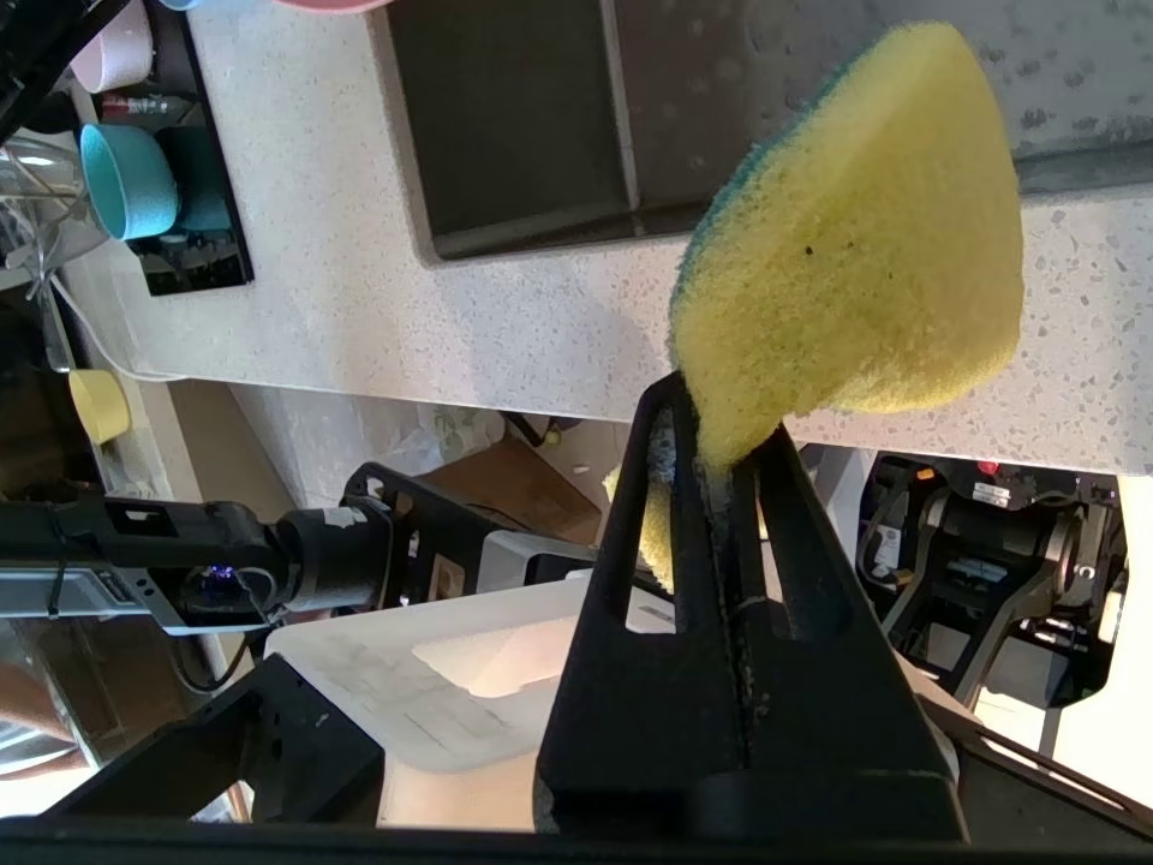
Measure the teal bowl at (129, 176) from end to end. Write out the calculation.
True size ≈ 10.7 cm
Edges: (119, 126), (141, 236)
Size in pixels = √((141 − 119)² + (236 − 126)²) = 112 px
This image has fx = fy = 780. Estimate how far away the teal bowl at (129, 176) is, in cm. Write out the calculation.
Distance from the camera = focal length × true size ÷ size in pixels = 780 × 10.7 ÷ 112 = 74.5 cm
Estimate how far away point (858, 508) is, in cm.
112.0
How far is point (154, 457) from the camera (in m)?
1.20
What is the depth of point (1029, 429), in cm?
29.6
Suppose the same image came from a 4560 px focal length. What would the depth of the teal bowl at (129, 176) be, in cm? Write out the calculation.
Distance from the camera = focal length × true size ÷ size in pixels = 4560 × 10.7 ÷ 112 = 435.6 cm
